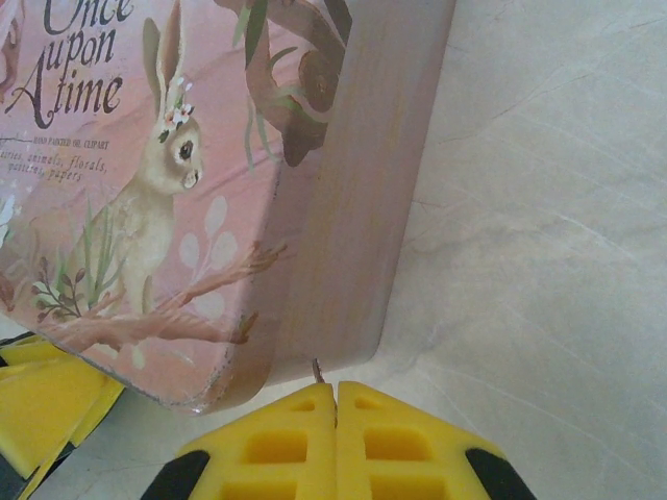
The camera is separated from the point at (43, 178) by 4.8 inches.
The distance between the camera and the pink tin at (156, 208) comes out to 3.8 inches.
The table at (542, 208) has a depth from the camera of 5.3 inches.
